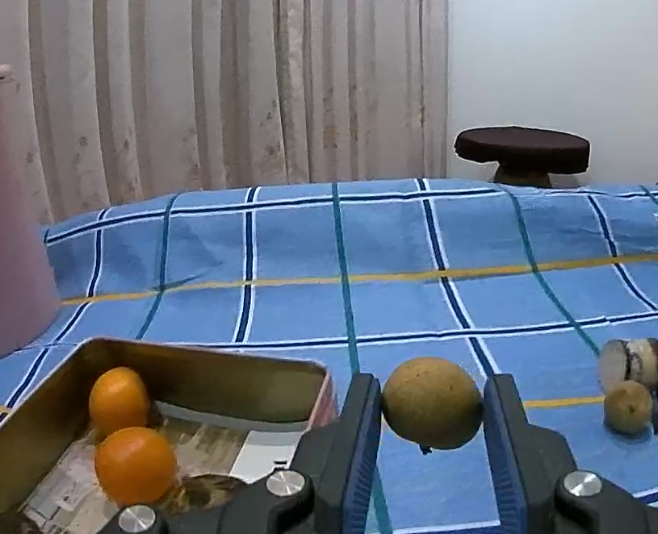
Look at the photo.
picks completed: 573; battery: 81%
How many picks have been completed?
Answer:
573 picks have been completed.
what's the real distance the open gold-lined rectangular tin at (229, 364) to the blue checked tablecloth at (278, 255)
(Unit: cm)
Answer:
Approx. 18.2 cm
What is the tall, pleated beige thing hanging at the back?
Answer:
It is a curtain.
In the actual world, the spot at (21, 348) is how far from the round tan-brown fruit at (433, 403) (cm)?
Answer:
Approx. 35.9 cm
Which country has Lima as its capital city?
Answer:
Peru
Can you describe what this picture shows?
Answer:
A black two-fingered gripper holds a round brown item above a table with a blue checked cloth, with an open tin containing two orange fruits on the left and a beige curtain behind.
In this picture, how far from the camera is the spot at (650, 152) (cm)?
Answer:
Approx. 209.8 cm
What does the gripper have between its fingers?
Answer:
It is holding a round, tan-brown item that looks like a fruit.
